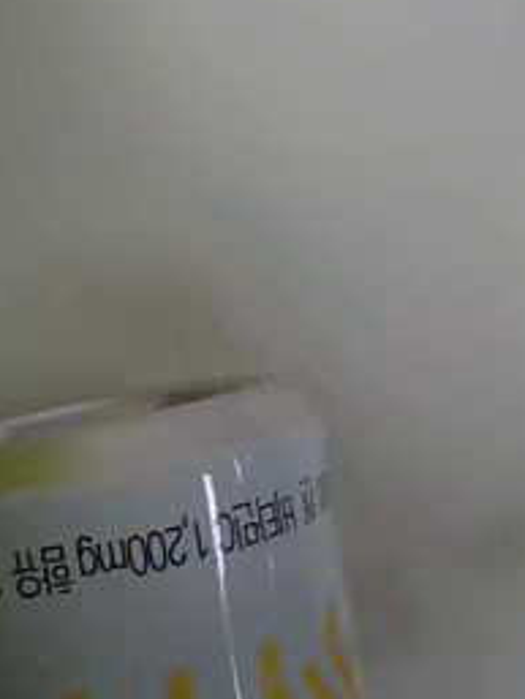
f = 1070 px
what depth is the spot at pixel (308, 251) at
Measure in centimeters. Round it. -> 16 cm
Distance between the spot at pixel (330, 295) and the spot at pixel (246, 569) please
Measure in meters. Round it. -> 0.06 m
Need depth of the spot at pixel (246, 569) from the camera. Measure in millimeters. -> 104 mm
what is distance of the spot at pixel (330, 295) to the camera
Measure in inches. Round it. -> 6 in
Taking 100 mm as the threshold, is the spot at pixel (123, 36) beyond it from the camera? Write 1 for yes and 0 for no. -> 1
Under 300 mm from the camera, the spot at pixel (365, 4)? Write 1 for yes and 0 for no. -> 1
